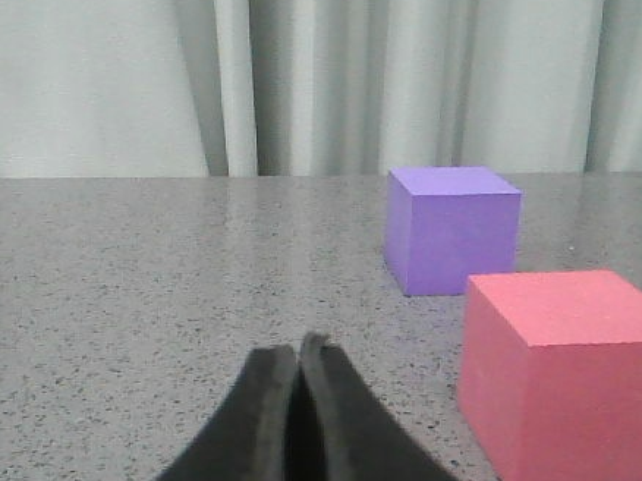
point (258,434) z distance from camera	9 centimeters
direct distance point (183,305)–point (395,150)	33 centimeters
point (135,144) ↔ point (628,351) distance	49 centimeters
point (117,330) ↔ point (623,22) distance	54 centimeters
